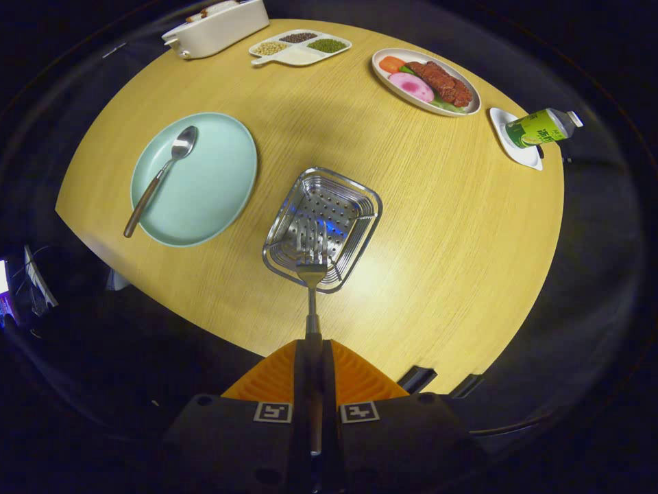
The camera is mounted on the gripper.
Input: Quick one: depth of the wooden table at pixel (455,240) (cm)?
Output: It's roughly 28.3 cm from the lens.
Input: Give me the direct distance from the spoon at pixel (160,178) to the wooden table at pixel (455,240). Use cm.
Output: Roughly 43.8 cm in a straight line.
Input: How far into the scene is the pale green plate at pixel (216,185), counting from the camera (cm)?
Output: I'd estimate 26.3 cm.
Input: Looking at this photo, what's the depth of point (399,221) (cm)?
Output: It's roughly 27.9 cm from the lens.
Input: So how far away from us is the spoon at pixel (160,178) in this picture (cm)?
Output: 24.6 cm from the camera.
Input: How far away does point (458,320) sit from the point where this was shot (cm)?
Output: About 29.7 cm from the camera.
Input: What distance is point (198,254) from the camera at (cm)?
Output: Depth: 27.7 cm.
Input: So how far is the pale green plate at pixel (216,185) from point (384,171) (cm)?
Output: It comes to 22.3 cm.
